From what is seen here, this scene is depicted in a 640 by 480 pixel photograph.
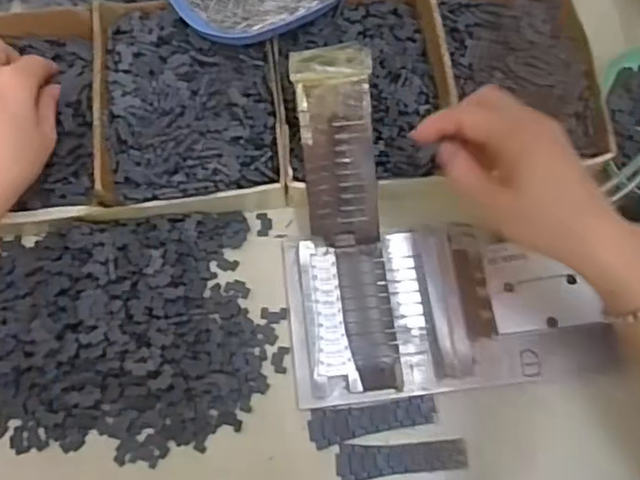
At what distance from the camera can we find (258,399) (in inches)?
17.55

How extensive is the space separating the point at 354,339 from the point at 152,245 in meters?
0.155

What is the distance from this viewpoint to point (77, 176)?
18.16 inches

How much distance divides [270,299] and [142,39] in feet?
0.703

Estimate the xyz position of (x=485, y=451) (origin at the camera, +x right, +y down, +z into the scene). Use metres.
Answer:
(0.109, 0.138, 0.431)

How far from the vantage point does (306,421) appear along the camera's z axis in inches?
17.44

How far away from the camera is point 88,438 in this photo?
1.423 feet

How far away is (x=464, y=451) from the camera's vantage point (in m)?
0.436

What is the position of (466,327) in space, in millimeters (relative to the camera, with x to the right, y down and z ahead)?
(98, 58, 435)

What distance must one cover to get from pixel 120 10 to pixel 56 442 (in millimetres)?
309

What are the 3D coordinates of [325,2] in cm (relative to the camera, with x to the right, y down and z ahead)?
(0.4, -17.8, 47.5)

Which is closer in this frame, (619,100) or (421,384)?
(421,384)

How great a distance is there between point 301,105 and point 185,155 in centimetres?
9.2

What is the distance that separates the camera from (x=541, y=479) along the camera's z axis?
41.5cm

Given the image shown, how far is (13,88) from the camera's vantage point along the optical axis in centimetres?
38.9

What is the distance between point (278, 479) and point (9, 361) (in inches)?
7.45

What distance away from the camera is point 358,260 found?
457 millimetres

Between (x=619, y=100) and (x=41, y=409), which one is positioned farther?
(x=619, y=100)

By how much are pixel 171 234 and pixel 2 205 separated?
11.7 cm

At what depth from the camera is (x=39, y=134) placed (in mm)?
404
